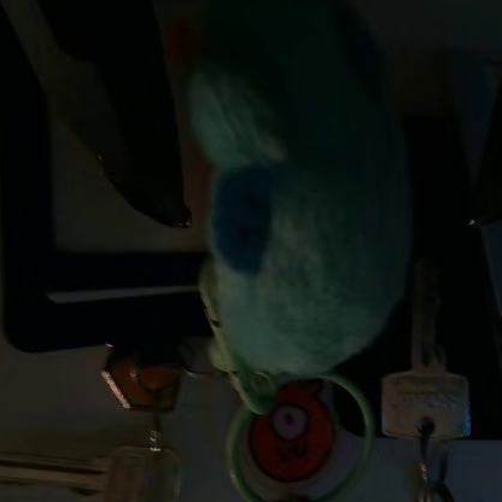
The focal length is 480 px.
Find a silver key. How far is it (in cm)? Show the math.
Position in the image: (424, 393)
Opposite edges: (425, 261), (425, 420)
Size in pixels = 420 − 261 = 159 px
True size ≈ 4.5 cm
Distance = focal length × true size / size in pixels = 480 × 4.5 / 159 = 13.6 cm
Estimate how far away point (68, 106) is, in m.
0.07
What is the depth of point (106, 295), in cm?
11.3
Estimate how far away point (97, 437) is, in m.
0.11
